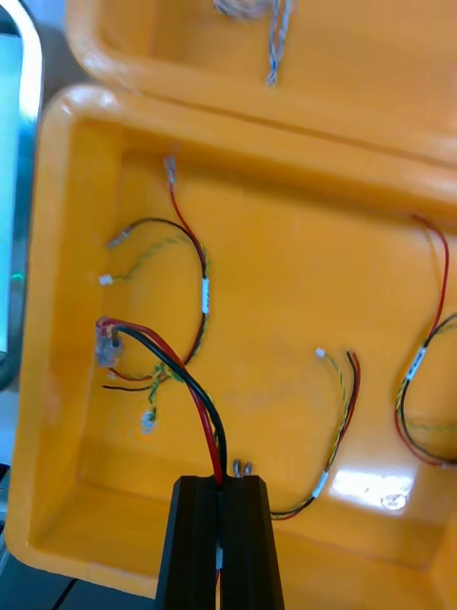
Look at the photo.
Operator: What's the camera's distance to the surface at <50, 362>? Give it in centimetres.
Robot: 22.1 centimetres
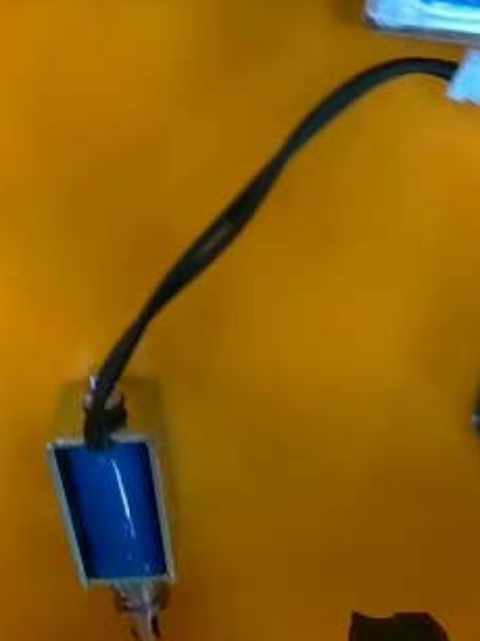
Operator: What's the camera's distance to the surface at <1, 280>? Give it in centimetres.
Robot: 11.3 centimetres
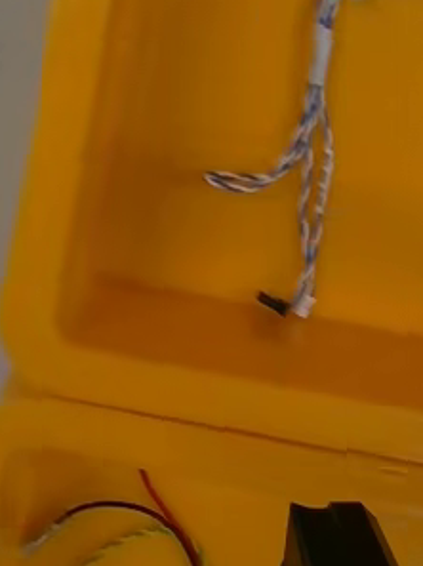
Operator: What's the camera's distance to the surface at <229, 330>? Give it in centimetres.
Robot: 25.8 centimetres
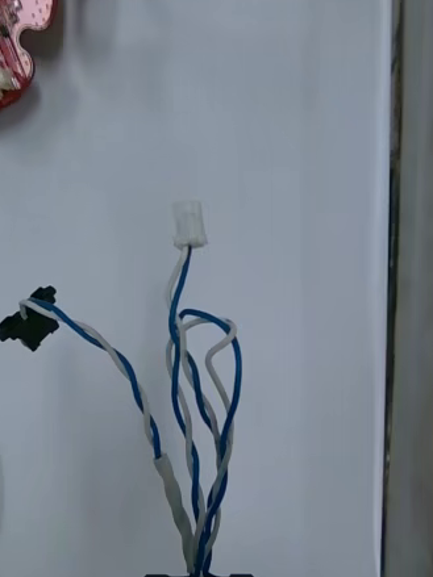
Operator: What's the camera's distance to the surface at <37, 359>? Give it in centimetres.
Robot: 17.2 centimetres
